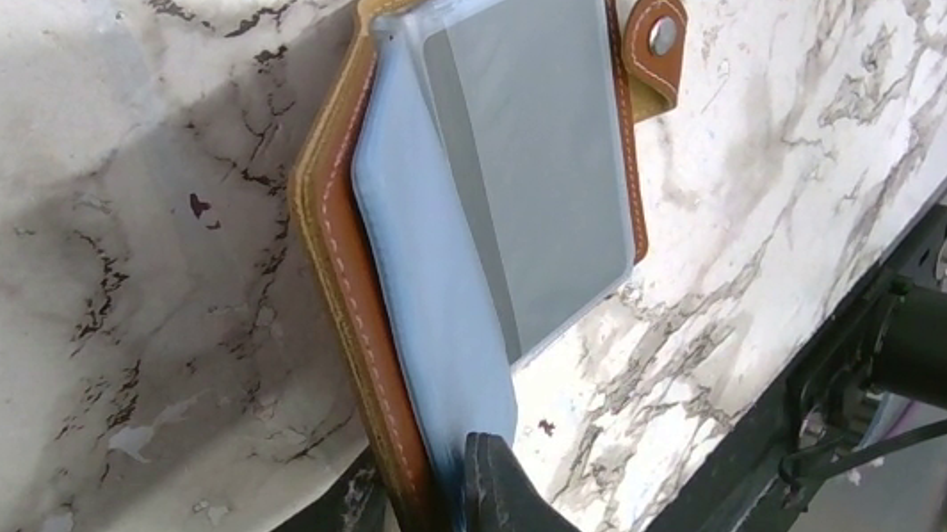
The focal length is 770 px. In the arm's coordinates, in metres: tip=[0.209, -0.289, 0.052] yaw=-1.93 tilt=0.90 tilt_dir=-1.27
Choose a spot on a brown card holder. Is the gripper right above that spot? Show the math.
Brown card holder: at (645, 66)
Going straight down, the gripper lands at: (320, 390)
Gap right in the picture ≈ 0.091 m
Gap up in the picture ≈ 0.068 m
Picture right, in the arm's axes = (cos(yaw), sin(yaw)) = (cos(-1.93), sin(-1.93)) = (-0.352, -0.936)
Picture up, in the arm's axes = (-sin(yaw), cos(yaw)) = (0.936, -0.352)
Move = gap right × picture right + gap up × picture up = 0.091 × (-0.352, -0.936) + 0.068 × (0.936, -0.352) = (0.032, -0.109) m
Goal = tip + move = (0.209, -0.289) + (0.032, -0.109) = (0.241, -0.398) m
Length of the move = √(0.032² + (-0.109)²) = 0.114 m
Lined up (within 0.02 m)? 0.114 ≥ 0.02, so no
